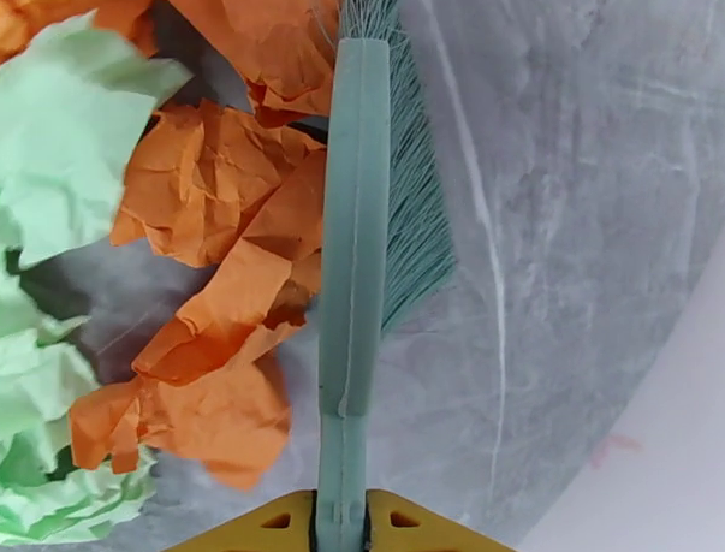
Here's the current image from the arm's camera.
Q: The point at <583, 280> to the point at <107, 24>, how far? (in inches)
A: Roughly 9.4 inches.
Q: If you measured straight from the point at <479, 334> to the point at <600, 194> with a ruler, what would you get? (in inches)
A: approx 3.6 inches
Q: Pick the farther one: the point at <107, 24> or the point at <583, 280>.
A: The point at <583, 280> is the farther one.
Q: Which has more distance from the camera: the point at <700, 155> or the point at <367, 278>?
A: The point at <700, 155> is further.
Q: Using depth, how far is the point at <367, 278> from the point at <556, 213>? (in inches)
A: Roughly 6.6 inches.
Q: Give the depth of the point at <556, 213> relative to the camera. (in inches)
A: I'd estimate 8.5 inches.
